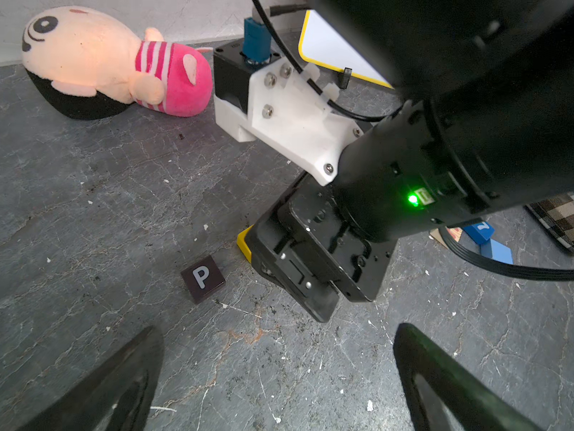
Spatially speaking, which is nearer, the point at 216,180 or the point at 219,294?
the point at 219,294

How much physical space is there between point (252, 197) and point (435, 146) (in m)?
0.218

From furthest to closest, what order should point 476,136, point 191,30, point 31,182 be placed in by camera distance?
point 191,30
point 31,182
point 476,136

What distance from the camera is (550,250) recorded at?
378 mm

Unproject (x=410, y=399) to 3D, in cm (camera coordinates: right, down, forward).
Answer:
(4.4, 6.2, 9.1)

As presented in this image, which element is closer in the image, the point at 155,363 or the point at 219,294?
the point at 155,363

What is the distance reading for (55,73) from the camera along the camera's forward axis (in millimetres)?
207

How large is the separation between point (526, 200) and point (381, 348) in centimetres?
20.7

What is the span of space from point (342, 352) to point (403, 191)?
0.614 ft

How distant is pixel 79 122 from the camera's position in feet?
0.876

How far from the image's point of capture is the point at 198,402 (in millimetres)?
191

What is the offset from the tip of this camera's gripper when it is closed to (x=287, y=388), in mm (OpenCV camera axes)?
(3, 91, 114)

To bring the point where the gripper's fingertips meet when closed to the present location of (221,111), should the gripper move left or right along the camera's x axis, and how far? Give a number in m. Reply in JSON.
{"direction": "left", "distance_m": 0.038}

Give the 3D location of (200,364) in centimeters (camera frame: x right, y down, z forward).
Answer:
(-7.2, 11.5, 20.2)

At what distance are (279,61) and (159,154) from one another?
21.0 centimetres

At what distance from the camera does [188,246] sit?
24.0 centimetres

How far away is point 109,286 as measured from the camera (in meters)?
0.207

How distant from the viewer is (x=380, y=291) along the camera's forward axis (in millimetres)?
275

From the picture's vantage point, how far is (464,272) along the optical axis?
31.7 cm

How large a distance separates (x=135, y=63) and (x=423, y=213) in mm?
305

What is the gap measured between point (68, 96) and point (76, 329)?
0.199 metres

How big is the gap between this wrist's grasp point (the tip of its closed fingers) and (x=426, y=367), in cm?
5.0

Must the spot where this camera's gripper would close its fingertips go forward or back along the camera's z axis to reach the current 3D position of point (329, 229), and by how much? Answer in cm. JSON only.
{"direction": "forward", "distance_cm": 2.7}

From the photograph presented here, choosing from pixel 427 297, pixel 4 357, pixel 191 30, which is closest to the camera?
pixel 4 357

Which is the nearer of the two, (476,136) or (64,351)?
(476,136)

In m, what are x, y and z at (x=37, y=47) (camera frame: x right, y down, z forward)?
(-0.224, -0.141, 0.202)

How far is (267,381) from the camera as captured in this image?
20.9 cm
